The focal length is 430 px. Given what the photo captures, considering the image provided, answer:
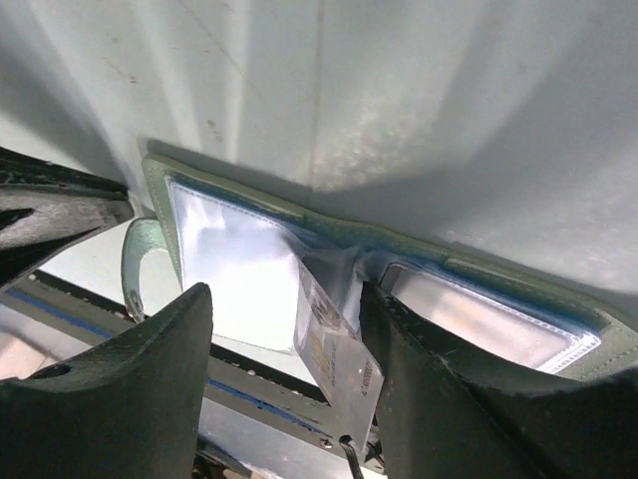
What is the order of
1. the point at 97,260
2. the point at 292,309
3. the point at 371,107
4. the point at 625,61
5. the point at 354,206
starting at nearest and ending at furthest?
the point at 625,61
the point at 371,107
the point at 354,206
the point at 292,309
the point at 97,260

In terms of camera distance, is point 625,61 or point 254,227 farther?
point 254,227

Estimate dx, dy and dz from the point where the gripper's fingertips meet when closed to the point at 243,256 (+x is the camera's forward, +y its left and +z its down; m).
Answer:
(0.000, 0.015, -0.012)

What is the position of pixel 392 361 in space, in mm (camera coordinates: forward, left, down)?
(104, -17, 29)

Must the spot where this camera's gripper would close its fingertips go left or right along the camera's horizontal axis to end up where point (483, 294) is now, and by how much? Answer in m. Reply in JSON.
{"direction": "right", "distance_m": 0.059}

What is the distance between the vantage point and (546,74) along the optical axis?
81 mm

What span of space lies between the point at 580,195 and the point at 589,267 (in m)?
0.026

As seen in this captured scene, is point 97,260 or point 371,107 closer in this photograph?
point 371,107

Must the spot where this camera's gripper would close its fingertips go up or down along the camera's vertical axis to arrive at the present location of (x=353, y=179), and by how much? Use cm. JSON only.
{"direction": "up", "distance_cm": 3.4}

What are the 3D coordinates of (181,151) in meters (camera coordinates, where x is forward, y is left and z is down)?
(0.132, 0.043, -0.028)

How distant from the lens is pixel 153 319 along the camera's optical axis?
105 mm

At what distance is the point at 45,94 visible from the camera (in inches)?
5.25

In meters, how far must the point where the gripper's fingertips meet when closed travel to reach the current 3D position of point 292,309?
0.018

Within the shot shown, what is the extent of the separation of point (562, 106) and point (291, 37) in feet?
0.181

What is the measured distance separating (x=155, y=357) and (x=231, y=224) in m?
0.065

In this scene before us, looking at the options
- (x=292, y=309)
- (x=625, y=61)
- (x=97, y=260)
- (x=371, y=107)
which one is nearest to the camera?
(x=625, y=61)

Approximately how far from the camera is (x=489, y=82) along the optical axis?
85 millimetres

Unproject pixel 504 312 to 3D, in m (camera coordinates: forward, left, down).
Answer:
(0.129, -0.054, 0.022)

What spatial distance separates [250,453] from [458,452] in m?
0.549

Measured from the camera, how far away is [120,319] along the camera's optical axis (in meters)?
0.301

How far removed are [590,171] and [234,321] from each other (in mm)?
141

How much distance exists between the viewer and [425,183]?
0.110 m

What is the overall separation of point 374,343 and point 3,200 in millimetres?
119

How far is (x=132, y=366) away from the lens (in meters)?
0.074

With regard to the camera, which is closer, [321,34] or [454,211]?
[321,34]

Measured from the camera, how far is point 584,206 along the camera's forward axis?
0.100 m

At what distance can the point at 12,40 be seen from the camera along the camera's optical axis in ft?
0.390
